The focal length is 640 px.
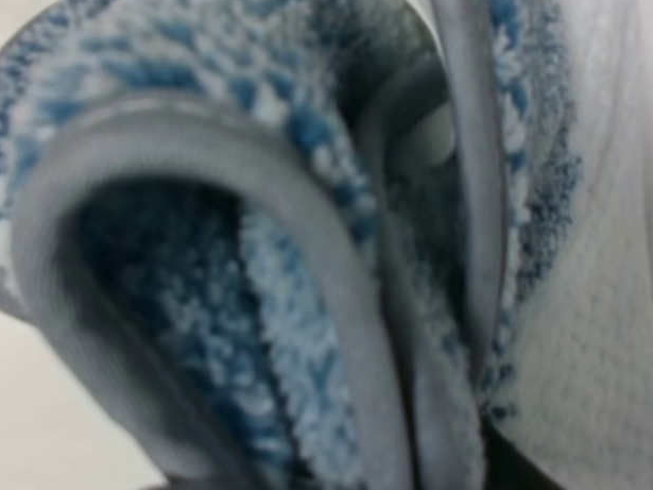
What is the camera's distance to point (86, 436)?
0.21 m

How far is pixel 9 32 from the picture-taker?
0.20 metres

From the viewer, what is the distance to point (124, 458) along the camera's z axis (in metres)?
0.21

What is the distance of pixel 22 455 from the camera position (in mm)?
208

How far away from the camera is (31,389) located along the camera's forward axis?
207mm

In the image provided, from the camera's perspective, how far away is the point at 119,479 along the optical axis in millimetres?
213
